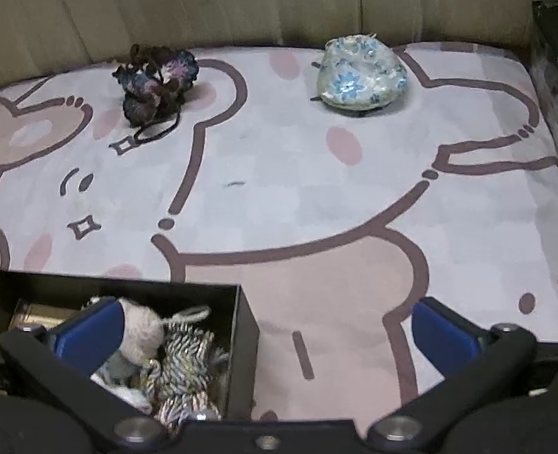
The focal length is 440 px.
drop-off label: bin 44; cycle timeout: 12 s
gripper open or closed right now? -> open
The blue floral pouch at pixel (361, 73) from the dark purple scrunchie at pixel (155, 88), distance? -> 200 millimetres or so.
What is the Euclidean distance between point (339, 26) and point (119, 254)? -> Around 329 millimetres, point to point.
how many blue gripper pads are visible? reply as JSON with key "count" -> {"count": 2}
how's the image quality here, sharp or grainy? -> a bit soft and grainy
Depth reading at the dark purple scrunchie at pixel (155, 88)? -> Its depth is about 410 millimetres.
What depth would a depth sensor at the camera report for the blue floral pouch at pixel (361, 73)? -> It's roughly 397 millimetres from the lens.
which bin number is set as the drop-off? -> The drop-off is set to bin 44.
